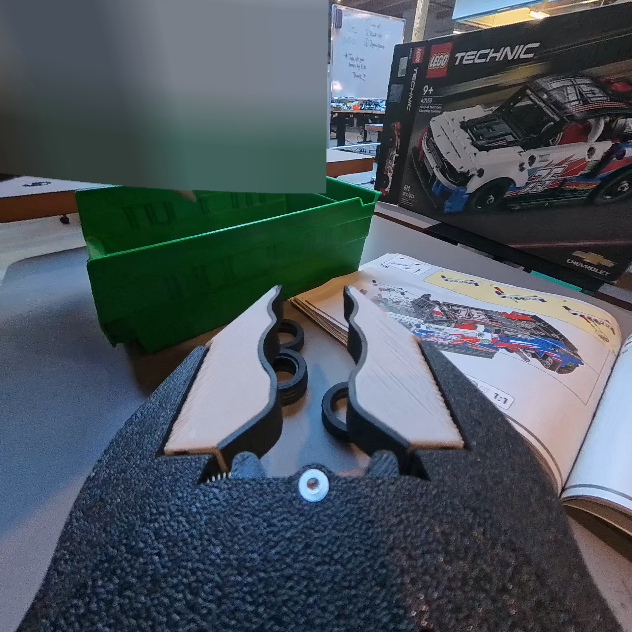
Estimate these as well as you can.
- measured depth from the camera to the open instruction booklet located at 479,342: 22 centimetres
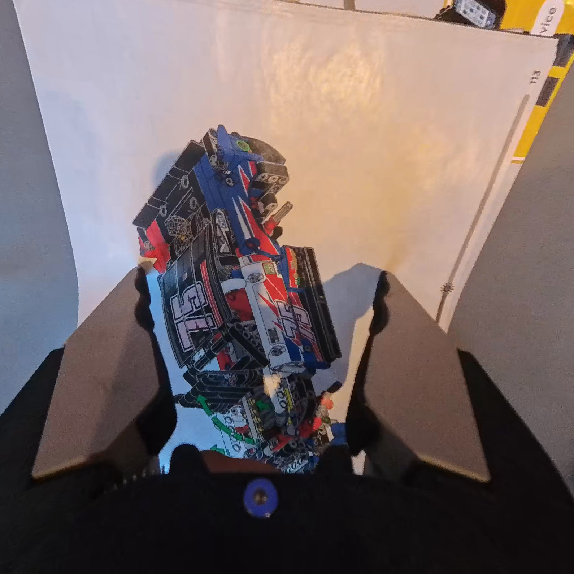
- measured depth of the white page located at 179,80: 11 centimetres
